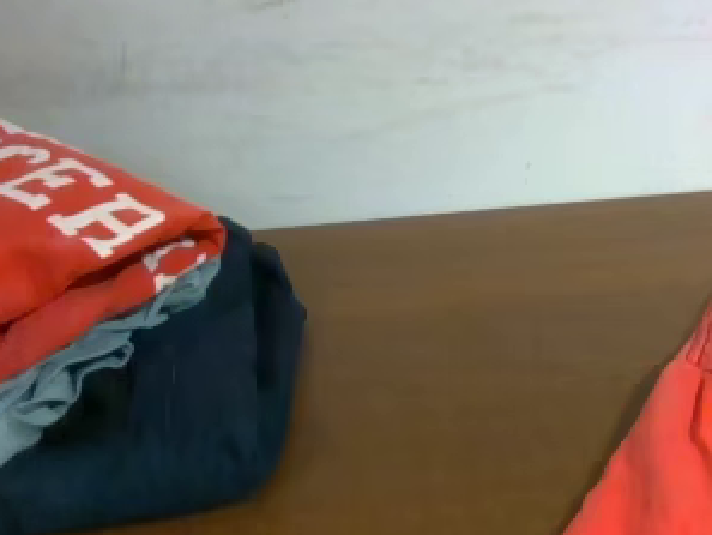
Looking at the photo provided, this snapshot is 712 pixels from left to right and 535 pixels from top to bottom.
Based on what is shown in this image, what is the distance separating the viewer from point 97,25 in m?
0.569

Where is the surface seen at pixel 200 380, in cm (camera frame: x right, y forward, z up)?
(-7.4, 37.6, -5.4)

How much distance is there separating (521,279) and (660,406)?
16.6cm

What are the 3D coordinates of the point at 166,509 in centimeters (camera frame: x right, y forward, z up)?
(-8.1, 33.6, -10.5)

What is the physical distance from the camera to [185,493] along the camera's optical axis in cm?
33.3

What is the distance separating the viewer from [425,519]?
331 mm

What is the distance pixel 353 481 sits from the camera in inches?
14.09

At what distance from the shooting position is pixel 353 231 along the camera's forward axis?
61.7 cm

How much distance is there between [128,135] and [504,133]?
28.6 centimetres

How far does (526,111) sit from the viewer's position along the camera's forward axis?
599 millimetres

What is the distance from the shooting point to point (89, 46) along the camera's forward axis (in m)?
0.575

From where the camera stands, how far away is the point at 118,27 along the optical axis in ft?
1.868

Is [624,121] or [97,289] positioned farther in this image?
[624,121]

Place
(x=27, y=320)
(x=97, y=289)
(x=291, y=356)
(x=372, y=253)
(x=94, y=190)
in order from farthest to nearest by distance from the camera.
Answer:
1. (x=372, y=253)
2. (x=291, y=356)
3. (x=94, y=190)
4. (x=97, y=289)
5. (x=27, y=320)

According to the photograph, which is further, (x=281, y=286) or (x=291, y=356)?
(x=281, y=286)

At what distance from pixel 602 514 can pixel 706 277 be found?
24.0cm

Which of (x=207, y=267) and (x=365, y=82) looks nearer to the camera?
(x=207, y=267)

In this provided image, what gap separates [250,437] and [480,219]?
1.071 feet

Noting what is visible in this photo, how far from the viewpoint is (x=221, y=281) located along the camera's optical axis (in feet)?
1.539

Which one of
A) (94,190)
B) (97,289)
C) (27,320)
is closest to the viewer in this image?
(27,320)

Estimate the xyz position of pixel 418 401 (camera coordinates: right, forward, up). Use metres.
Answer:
(0.033, 0.409, -0.071)

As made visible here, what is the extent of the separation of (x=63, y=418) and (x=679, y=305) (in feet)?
1.159

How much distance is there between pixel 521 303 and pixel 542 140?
175 millimetres
